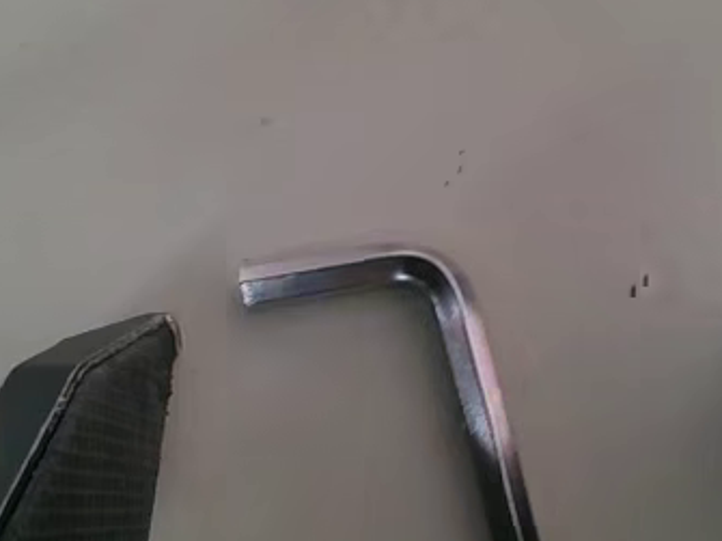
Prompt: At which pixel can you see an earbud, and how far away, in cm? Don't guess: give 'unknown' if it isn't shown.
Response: unknown

Prompt: Can you see the loose hex key? (Y/N)
Response: Y

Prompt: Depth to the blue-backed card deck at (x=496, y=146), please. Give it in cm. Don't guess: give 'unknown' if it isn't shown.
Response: unknown

